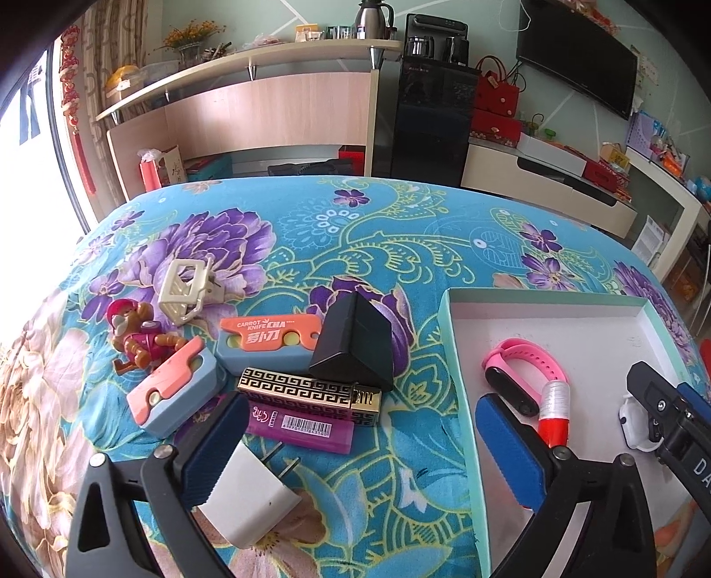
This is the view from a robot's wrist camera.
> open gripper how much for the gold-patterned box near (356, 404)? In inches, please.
0.8 in
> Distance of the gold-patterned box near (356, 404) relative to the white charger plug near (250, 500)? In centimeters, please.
7.4 cm
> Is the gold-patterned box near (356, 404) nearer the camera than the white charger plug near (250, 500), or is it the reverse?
The white charger plug
